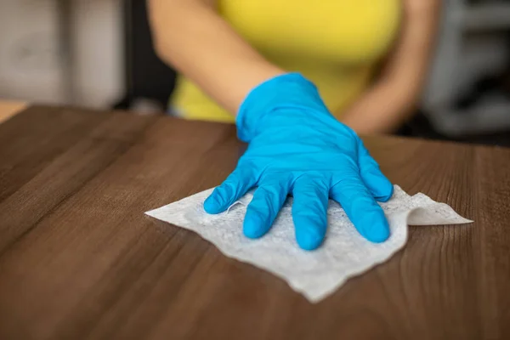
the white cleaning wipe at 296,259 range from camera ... 0.59 metres
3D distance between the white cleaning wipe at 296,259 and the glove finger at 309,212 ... 0.05 metres
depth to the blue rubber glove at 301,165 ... 0.70 metres
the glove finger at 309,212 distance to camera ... 0.62 metres
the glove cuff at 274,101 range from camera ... 0.77 metres
